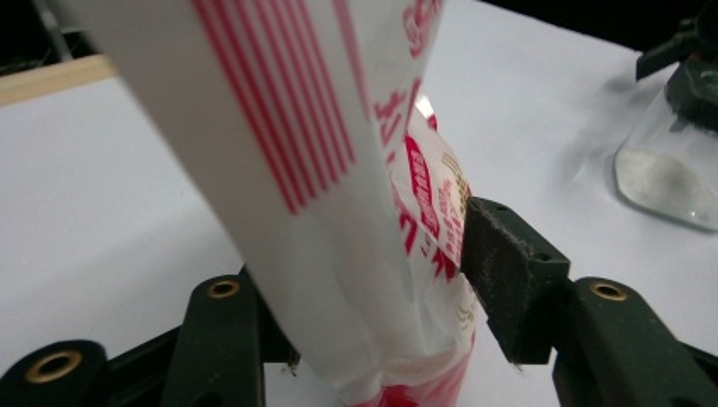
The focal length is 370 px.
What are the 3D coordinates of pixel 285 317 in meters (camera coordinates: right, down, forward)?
(-0.012, 0.019, 0.061)

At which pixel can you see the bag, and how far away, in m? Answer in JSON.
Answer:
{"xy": [339, 211], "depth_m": 0.060}

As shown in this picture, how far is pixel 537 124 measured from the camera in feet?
1.060

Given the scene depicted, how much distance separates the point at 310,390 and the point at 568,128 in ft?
1.011

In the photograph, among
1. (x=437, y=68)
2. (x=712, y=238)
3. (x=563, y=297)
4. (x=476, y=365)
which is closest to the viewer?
(x=563, y=297)

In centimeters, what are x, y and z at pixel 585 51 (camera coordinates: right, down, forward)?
(29.2, -19.4, 46.7)

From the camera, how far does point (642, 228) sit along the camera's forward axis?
0.241 metres

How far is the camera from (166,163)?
0.777ft

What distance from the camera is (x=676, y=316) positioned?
195 mm

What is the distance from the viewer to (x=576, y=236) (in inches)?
9.01

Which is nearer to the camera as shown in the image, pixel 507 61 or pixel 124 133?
pixel 124 133

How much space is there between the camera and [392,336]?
0.256 ft

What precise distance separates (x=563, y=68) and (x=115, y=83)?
1.496 feet

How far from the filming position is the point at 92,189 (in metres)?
0.214

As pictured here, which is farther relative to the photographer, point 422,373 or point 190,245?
point 190,245

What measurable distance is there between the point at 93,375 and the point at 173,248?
152mm

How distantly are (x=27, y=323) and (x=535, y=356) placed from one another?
19.7 centimetres

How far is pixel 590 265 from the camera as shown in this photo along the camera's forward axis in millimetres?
214
